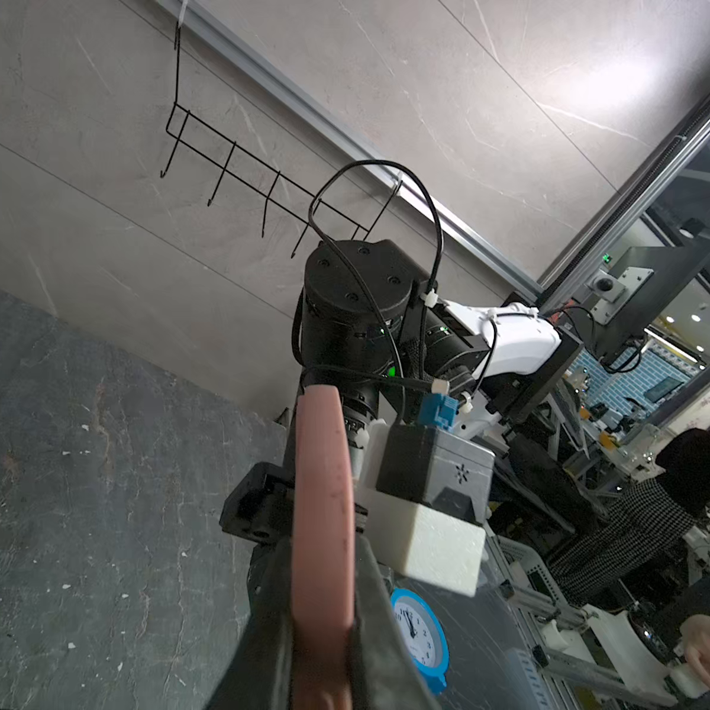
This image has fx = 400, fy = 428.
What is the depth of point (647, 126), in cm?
65.3
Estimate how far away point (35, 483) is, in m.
0.442
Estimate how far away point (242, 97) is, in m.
0.591
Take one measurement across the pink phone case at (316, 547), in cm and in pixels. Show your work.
Physical size ≈ 1.1 cm
Edges: (291, 547), (354, 547)
Size in pixels = 354 - 291 = 63 px
